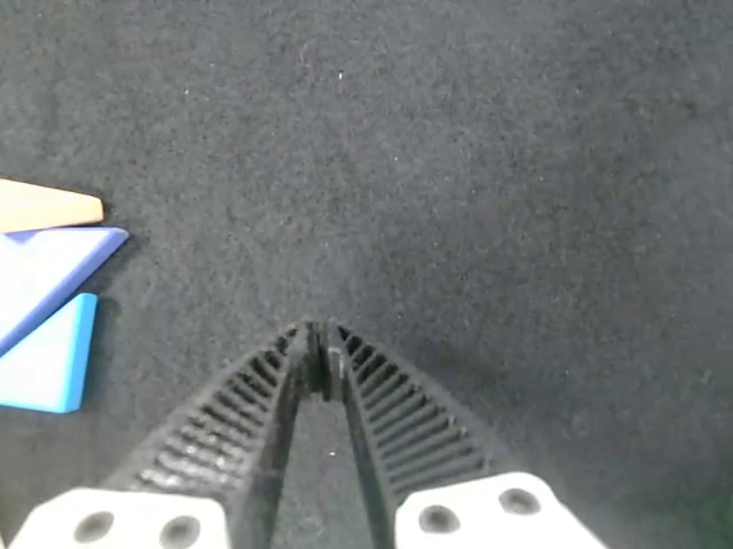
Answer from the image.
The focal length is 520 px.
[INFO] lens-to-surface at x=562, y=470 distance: 141 millimetres
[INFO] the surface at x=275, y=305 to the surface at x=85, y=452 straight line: 73 millimetres
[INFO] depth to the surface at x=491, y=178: 152 millimetres
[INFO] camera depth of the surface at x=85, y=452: 158 millimetres
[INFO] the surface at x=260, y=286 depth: 157 millimetres
